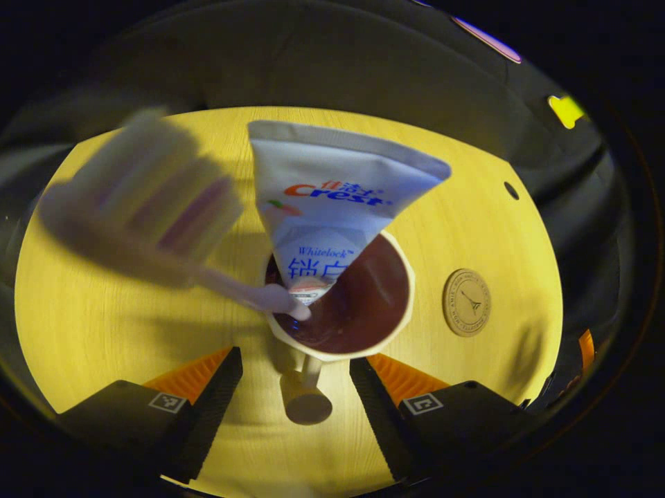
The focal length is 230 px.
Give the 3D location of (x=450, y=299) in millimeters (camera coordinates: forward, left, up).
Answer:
(239, -147, -67)

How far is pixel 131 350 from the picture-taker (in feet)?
0.41

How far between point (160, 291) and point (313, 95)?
37.6cm

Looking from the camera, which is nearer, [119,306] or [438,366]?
[119,306]

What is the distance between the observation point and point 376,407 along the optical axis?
80 millimetres

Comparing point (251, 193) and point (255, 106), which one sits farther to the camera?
point (255, 106)

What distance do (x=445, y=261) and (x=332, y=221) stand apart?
23.9cm

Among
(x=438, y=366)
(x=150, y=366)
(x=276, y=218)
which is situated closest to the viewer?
(x=276, y=218)

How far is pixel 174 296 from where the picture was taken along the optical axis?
16.4cm

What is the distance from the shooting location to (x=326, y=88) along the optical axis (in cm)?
25.8

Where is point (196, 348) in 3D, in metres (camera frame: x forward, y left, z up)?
(0.152, 0.119, -0.103)

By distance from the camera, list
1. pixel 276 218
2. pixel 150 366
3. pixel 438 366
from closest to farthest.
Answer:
pixel 276 218
pixel 150 366
pixel 438 366

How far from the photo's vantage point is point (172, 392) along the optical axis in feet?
0.20

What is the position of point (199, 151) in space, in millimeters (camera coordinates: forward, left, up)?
(231, 172, 154)

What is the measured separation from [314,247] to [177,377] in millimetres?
106

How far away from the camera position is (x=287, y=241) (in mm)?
74

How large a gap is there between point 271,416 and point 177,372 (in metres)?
0.12

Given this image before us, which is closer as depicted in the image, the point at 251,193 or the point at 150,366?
the point at 150,366

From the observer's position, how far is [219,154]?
9.32 inches

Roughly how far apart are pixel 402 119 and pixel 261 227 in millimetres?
352

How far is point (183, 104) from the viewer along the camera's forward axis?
0.22m

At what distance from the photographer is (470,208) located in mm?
320

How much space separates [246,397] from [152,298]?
140 millimetres
